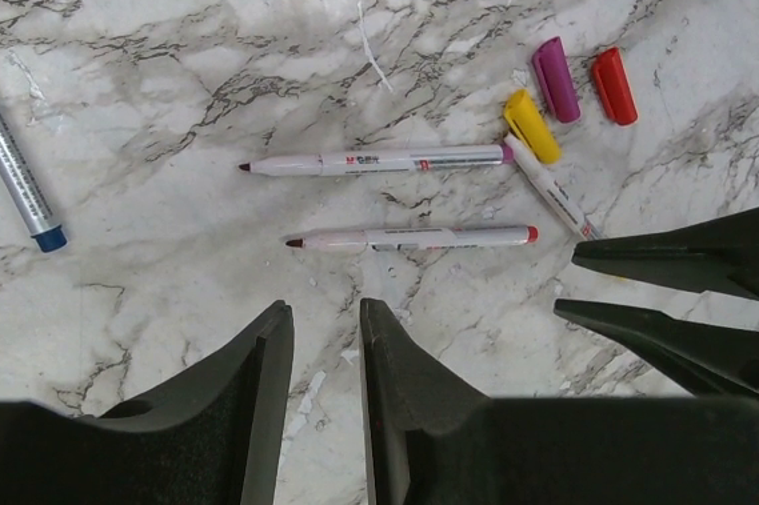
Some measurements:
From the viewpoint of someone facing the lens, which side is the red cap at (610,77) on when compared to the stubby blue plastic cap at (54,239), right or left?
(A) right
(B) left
(B) left
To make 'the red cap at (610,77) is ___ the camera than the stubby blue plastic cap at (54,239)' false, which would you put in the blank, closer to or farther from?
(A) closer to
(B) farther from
(A) closer to
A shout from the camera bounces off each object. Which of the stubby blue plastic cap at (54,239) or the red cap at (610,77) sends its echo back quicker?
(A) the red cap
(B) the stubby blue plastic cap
(B) the stubby blue plastic cap
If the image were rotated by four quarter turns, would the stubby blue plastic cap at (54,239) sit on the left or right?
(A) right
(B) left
(B) left
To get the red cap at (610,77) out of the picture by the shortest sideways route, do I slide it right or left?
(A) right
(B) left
(A) right
